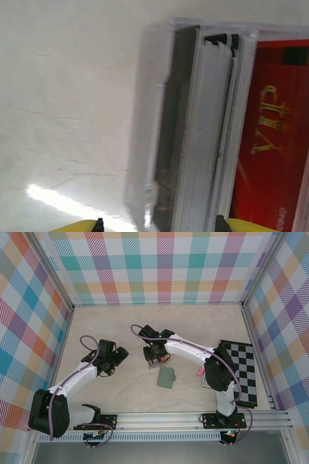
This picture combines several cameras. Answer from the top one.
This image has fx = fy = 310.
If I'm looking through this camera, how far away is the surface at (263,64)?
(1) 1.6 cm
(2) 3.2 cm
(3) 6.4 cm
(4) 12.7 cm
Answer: 4
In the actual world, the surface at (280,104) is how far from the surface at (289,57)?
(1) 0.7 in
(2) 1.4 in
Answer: 1
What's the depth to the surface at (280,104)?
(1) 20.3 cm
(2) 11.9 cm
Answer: 2
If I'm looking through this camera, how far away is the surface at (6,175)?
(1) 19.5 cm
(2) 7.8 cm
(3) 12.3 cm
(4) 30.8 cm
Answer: 1
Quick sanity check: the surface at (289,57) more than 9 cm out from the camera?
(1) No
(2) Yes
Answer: 2
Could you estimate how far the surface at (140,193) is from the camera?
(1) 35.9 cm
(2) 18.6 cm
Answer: 2
